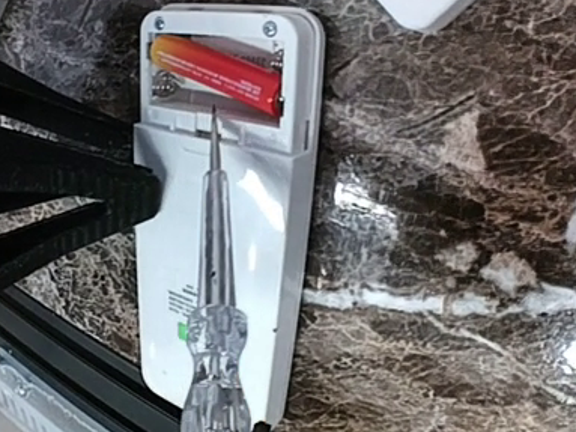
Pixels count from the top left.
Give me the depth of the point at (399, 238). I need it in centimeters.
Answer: The point at (399, 238) lies at roughly 13.6 cm from the camera.
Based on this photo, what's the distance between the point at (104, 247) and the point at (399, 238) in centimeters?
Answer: Between the point at (104, 247) and the point at (399, 238), the distance is 11.8 cm.
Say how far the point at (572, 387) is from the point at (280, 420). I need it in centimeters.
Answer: The point at (572, 387) and the point at (280, 420) are 9.6 cm apart.
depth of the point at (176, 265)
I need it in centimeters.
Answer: The depth of the point at (176, 265) is 15.4 cm.
